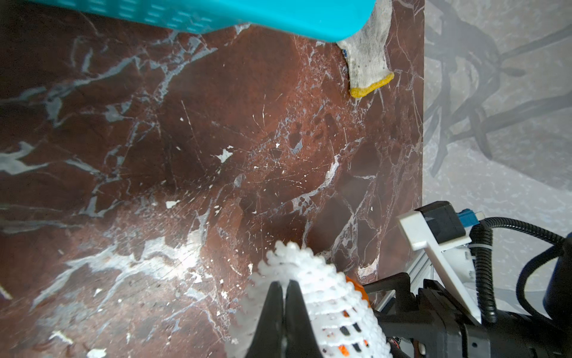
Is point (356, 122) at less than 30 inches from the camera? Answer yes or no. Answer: Yes
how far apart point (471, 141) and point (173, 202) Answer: Around 21.2 inches.
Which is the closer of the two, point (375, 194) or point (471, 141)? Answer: Going with point (375, 194).
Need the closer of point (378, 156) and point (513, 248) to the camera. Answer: Point (378, 156), I think.
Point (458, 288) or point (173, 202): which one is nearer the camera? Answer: Point (173, 202).
